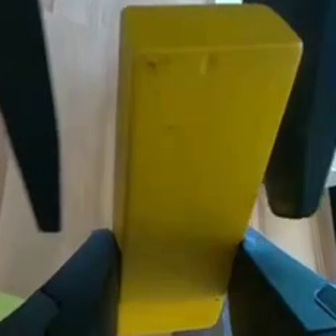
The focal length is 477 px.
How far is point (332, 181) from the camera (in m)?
0.442
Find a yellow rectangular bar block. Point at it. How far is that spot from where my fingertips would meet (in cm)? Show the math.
Where the fingertips would meet: at (168, 247), depth ≈ 10.9 cm
Yellow rectangular bar block: at (200, 153), depth ≈ 8.1 cm
Forward = object depth − fingertip depth = 8.1 − 10.9 = -2.8 cm
Right of the fingertips ≈ 0.3 cm
Down from the fingertips ≈ -2.1 cm
Distance = √(forward² + right² + down²) = √((-2.8)² + 0.3² + (-2.1)²) = 3.5 cm
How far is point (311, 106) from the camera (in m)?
0.091
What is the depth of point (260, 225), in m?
0.427
